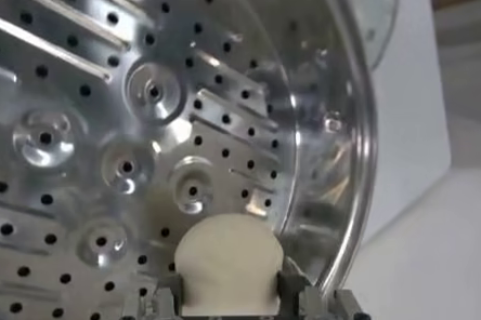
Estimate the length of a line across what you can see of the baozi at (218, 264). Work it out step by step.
Real size ≈ 6.8 cm
Opposite edges: (176, 265), (282, 263)
Size in pixels = √((282 - 176)² + (265 - 263)²) = 106 px
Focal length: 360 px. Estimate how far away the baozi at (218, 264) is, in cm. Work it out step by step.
Distance from the camera = focal length · real size / size in pixels = 360 · 6.8 / 106 = 23.1 cm
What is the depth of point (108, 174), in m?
0.23
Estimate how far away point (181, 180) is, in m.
0.25
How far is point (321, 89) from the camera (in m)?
0.25
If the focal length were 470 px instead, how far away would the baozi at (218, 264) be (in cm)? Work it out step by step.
Distance from the camera = focal length · real size / size in pixels = 470 · 6.8 / 106 = 30.2 cm
